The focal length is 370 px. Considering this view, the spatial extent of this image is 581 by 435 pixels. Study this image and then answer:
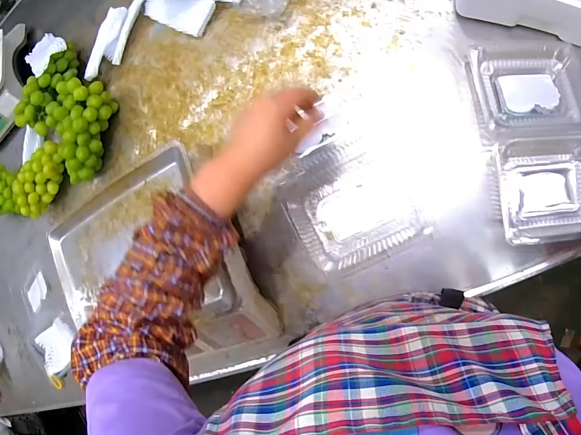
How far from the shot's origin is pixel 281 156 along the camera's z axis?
379 millimetres

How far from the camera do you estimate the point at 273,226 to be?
1.851ft

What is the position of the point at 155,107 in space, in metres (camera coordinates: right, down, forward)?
(-0.242, -0.202, 0.617)

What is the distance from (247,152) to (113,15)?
1.672 ft

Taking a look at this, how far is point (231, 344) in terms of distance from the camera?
22.09 inches

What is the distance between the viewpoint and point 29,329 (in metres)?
0.760

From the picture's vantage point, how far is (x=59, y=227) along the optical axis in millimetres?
558

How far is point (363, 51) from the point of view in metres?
0.516

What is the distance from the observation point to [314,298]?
54.5cm

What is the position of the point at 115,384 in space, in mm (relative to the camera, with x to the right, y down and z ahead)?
(-141, 126, 247)

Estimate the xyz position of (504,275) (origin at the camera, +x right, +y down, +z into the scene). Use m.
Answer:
(0.307, 0.077, 0.465)

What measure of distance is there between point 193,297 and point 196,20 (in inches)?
18.86

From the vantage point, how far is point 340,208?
532 mm

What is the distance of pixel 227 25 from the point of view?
0.576 meters
